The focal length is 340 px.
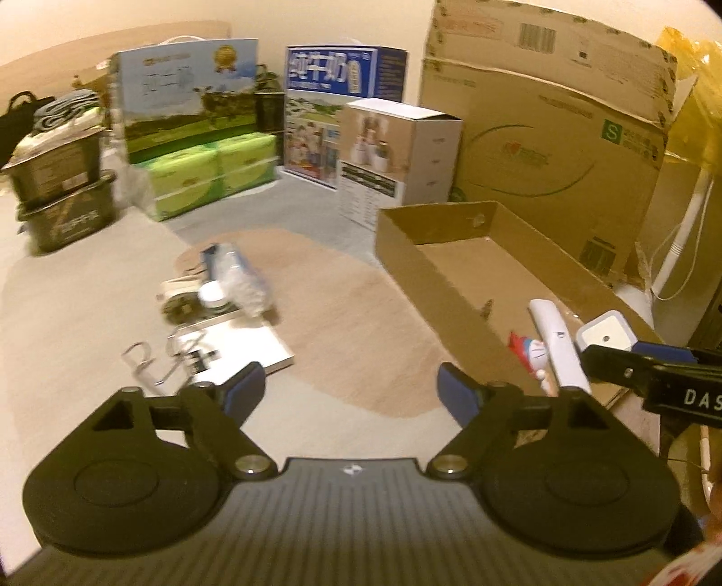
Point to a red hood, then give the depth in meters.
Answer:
(535, 357), 0.260 meters

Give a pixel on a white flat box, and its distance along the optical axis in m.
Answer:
(243, 347), 0.301 m

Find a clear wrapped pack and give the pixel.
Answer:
[236, 275]

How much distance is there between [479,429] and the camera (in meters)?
0.072

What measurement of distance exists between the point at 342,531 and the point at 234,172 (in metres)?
0.604

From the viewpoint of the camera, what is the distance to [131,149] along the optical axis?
1.426ft

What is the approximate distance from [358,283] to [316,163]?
1.106ft

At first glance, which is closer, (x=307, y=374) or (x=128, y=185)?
(x=307, y=374)

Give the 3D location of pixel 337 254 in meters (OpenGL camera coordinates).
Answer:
(-0.020, 0.041, -0.441)

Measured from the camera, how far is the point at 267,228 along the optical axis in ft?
1.593

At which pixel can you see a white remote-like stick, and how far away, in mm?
(557,338), 317 mm

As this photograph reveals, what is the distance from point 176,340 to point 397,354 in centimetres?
21.8

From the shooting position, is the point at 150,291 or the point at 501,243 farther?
the point at 501,243

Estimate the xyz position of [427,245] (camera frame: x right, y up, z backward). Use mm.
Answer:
(107, 57, -472)

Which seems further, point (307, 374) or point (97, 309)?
point (97, 309)

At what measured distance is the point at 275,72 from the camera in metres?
1.317

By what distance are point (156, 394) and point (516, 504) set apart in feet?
0.948

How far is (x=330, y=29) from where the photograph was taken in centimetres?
110.2

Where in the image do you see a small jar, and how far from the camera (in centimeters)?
(210, 295), 31.2 centimeters

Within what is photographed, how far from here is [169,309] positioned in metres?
0.311

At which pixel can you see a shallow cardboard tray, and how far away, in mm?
(398, 235), 373 mm

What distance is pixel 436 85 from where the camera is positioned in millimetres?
457

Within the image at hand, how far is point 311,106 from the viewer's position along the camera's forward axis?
564 millimetres
